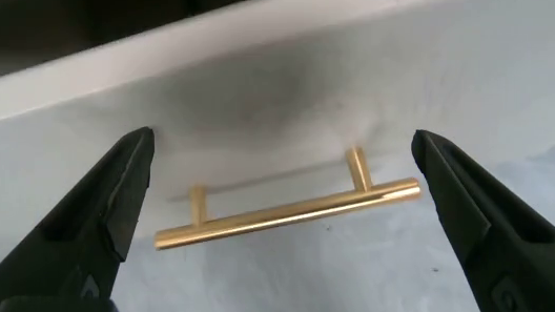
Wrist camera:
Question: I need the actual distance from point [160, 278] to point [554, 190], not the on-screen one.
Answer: 67.9 centimetres.

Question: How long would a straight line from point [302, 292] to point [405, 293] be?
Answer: 16.5 centimetres.

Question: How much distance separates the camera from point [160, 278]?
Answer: 63.6 centimetres.

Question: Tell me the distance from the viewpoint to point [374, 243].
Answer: 58.3 centimetres.

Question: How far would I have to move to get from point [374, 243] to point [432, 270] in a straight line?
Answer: 9.7 centimetres.

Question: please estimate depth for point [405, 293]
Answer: 56.0 centimetres.

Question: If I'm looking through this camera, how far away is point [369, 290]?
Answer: 57.4 centimetres.

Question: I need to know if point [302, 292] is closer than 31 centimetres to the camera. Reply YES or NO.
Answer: NO.

